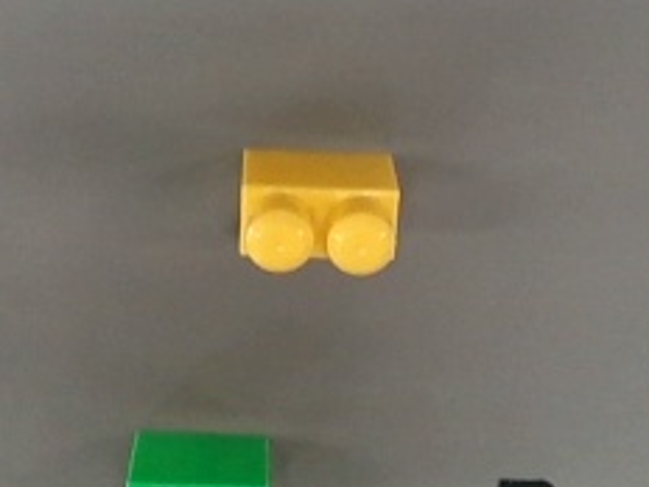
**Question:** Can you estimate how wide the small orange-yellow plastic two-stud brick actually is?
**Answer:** around 1.7 inches

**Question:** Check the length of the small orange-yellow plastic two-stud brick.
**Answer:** around 2.4 inches

